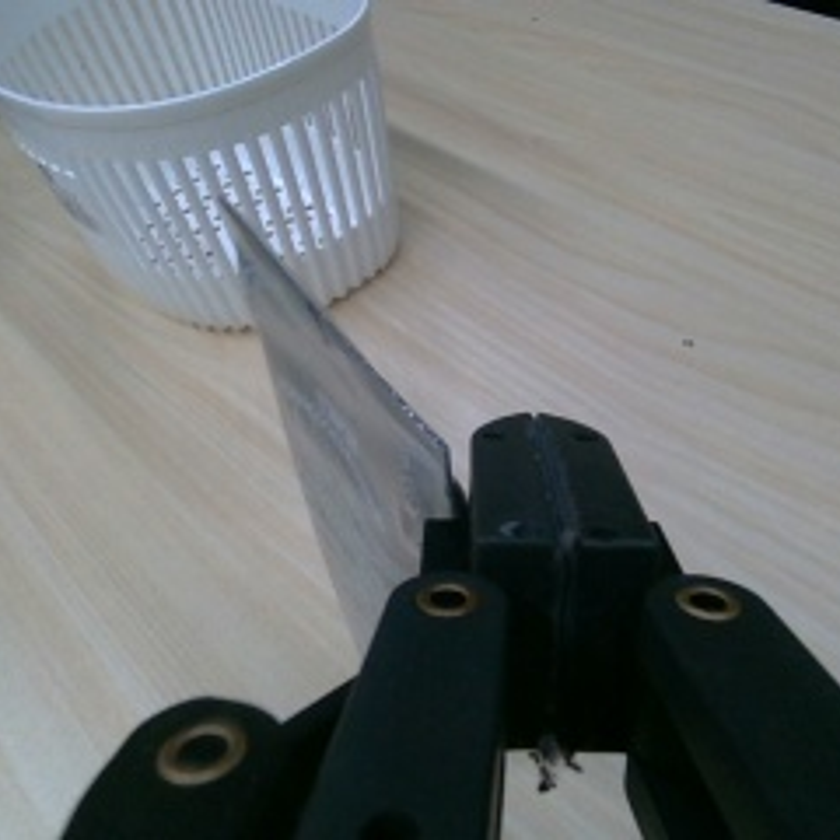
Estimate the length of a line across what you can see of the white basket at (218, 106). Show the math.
True size ≈ 12.0 cm
Edges: (36, 164), (386, 164)
Size in the image = 386 - 36 = 350 px
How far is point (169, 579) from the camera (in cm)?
24.2
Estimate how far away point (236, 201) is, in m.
0.257
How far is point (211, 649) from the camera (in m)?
0.226
